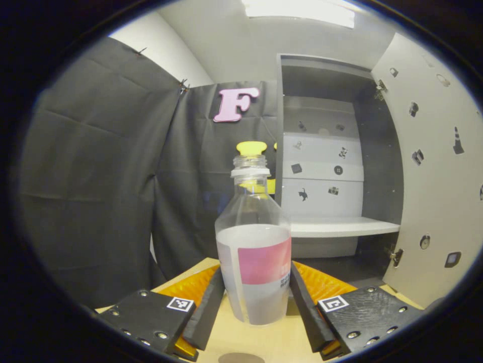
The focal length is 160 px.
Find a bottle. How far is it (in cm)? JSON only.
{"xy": [251, 223], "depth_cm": 9.8}
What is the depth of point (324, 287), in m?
0.081
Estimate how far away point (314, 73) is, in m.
0.453
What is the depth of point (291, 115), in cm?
69.7
